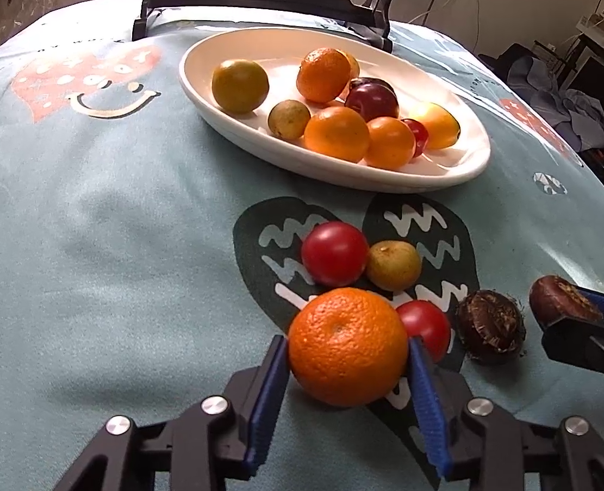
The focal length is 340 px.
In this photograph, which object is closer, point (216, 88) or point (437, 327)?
point (437, 327)

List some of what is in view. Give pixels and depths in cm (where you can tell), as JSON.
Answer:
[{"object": "white oval plate", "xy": [455, 174]}, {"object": "big orange tangerine", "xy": [347, 345], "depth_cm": 10.3}, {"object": "small yellow-green fruit", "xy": [393, 266], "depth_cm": 15.1}]

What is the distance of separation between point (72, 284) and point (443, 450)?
0.155 meters

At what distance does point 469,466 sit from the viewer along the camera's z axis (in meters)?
0.056

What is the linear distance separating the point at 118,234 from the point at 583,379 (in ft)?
0.928

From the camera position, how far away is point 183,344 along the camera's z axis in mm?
124

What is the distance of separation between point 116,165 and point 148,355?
11.8 centimetres

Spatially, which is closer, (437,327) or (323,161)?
(437,327)

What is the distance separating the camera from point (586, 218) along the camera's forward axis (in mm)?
261

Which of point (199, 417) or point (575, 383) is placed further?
point (575, 383)

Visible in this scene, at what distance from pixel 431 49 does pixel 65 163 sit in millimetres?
592

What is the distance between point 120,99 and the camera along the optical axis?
0.217 m

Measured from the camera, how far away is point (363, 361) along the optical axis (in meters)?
0.101

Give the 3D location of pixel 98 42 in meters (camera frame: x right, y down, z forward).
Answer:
(-0.246, -0.234, 0.281)

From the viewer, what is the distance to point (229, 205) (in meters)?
0.174

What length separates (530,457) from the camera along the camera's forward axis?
0.171ft

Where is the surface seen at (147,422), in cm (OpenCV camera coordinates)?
(-6.0, 6.4, 10.2)

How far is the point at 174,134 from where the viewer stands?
203mm
